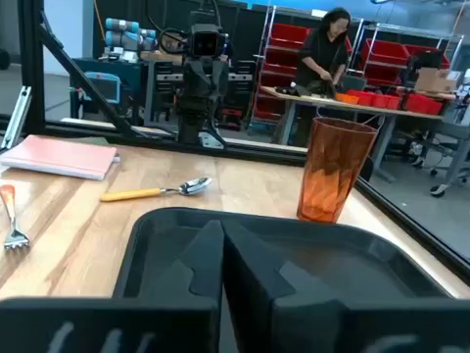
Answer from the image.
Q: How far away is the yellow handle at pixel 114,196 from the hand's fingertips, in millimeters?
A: roughly 394 millimeters
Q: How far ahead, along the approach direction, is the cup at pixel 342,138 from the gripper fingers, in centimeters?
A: Around 33.1 centimeters forward.
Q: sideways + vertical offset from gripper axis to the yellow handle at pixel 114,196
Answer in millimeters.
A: Shift 127 millimeters to the left and 139 millimeters down.
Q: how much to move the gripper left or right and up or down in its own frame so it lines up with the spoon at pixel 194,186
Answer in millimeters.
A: To center the spoon at pixel 194,186 on the tool axis, the gripper moves 4 millimeters to the left and 145 millimeters down.
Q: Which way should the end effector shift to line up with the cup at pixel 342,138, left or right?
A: It's right for the cup at pixel 342,138.
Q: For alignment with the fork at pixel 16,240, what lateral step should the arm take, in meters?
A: Approximately 0.208 meters to the left.
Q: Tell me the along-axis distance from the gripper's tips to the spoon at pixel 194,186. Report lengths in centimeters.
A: The spoon at pixel 194,186 is 40.0 centimeters ahead.
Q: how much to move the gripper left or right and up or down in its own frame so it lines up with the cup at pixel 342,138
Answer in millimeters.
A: To center the cup at pixel 342,138 on the tool axis, the gripper moves 197 millimeters to the right and 46 millimeters down.
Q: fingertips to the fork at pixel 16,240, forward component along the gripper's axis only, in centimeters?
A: About 21.5 centimeters.
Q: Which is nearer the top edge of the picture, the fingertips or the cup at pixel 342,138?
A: The cup at pixel 342,138 is closer to the top edge than the fingertips.
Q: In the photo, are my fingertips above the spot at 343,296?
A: Yes.
